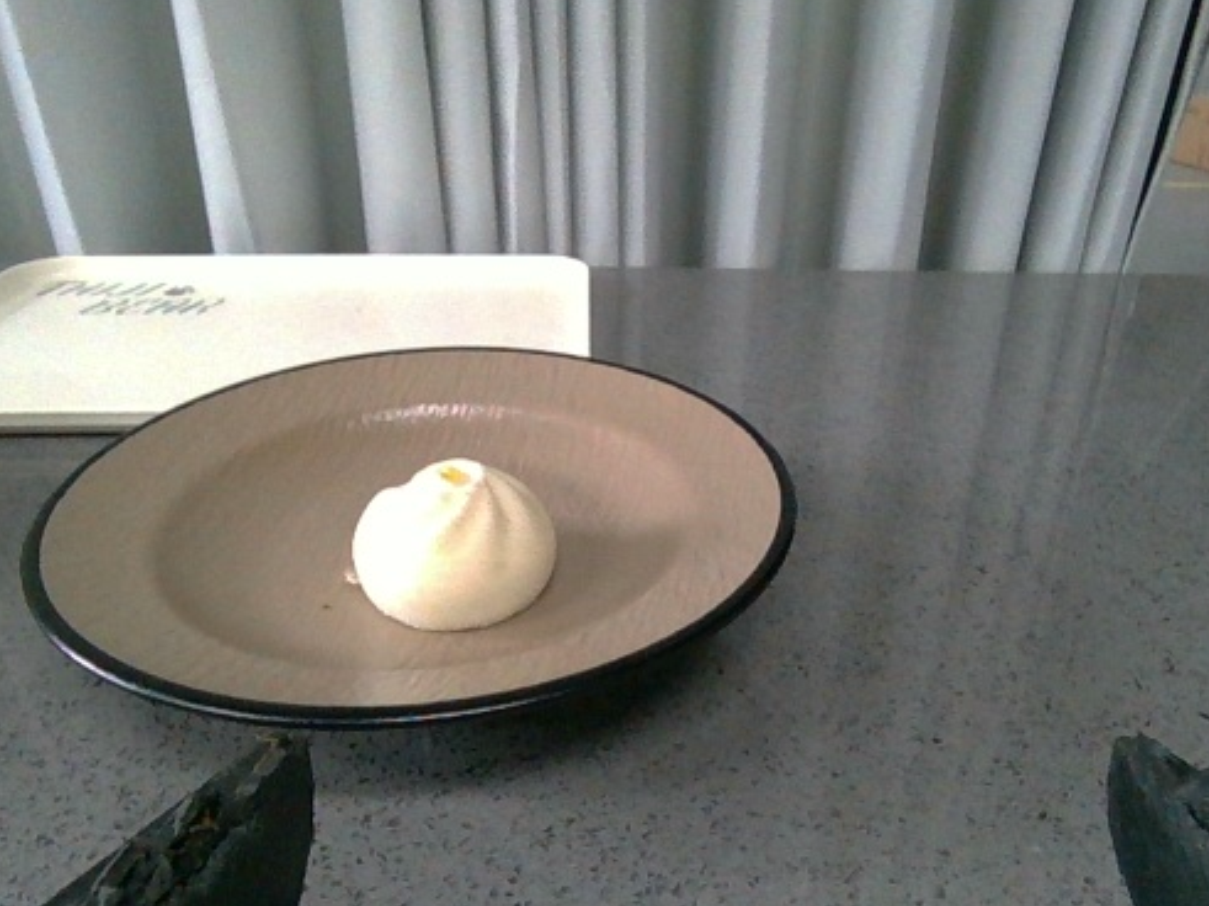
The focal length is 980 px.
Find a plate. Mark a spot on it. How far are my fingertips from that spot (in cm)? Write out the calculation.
Where the fingertips would meet: pixel (686, 763), depth ≈ 10.0 cm
Plate: pixel (183, 562), depth ≈ 30.0 cm
Ahead = object depth - fingertip depth = 30.0 - 10.0 = 20.0 cm
Right of the fingertips ≈ -13.8 cm
Down from the fingertips ≈ -1.7 cm
Distance = √(ahead² + right² + down²) = √(20.0² + (-13.8)² + (-1.7)²) = 24.4 cm
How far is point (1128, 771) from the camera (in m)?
0.097
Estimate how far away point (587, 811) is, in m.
0.248
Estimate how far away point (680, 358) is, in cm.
54.9
